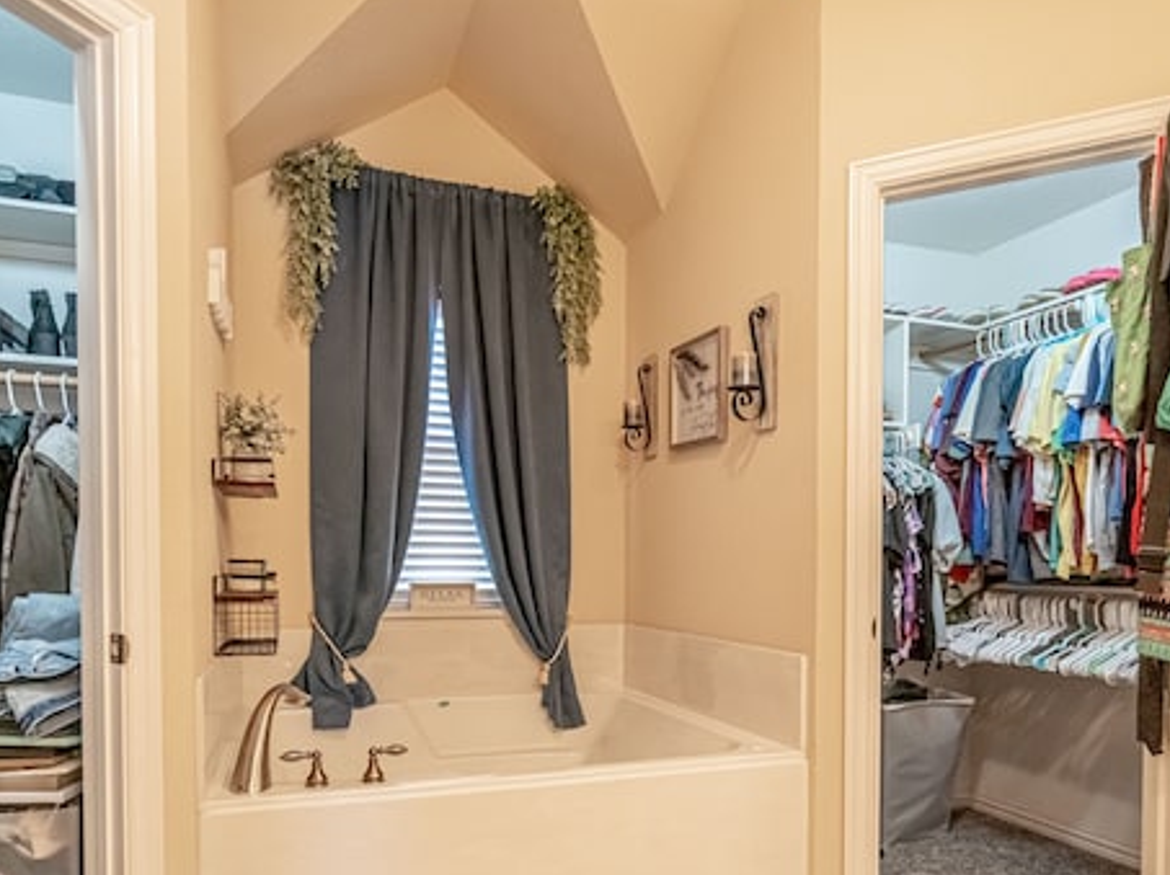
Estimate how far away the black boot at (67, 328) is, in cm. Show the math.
Edge pixels: (69, 291), (69, 357)
Real size ≈ 19.6 cm
Size in pixels = 357 − 291 = 66 px
Focal length ≈ 860 px
Distance from the camera = focal length × real size / size in pixels = 860 × 19.6 / 66 = 255.4 cm
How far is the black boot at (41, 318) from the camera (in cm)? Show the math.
Edge pixels: (43, 289), (43, 355)
Real size ≈ 19.6 cm
Size in pixels = 355 − 289 = 66 px
Distance from the camera = focal length × real size / size in pixels = 860 × 19.6 / 66 = 255.4 cm
